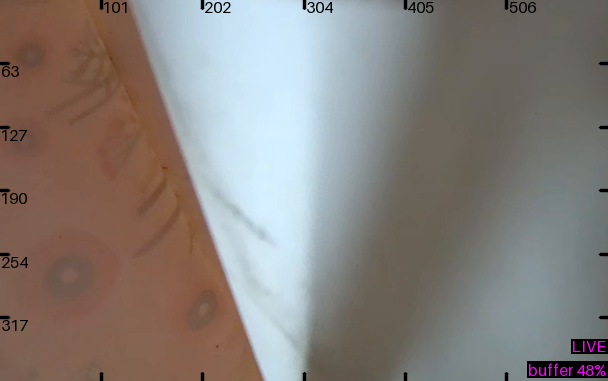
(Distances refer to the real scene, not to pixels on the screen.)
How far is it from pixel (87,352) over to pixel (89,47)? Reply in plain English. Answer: Roughly 0.098 metres.
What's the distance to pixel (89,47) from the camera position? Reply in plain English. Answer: 0.201 metres, roughly.
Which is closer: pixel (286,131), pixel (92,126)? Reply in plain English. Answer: pixel (286,131)
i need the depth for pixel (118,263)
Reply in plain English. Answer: Around 0.211 metres.
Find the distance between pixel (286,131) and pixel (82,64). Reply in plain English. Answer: Best guess: 0.145 metres.
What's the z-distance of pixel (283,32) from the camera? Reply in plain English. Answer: Depth: 0.067 metres.
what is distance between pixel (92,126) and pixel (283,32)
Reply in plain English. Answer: About 0.151 metres, straight-line.
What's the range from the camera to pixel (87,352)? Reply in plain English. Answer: Maybe 0.205 metres.
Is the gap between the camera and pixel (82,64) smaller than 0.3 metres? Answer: yep
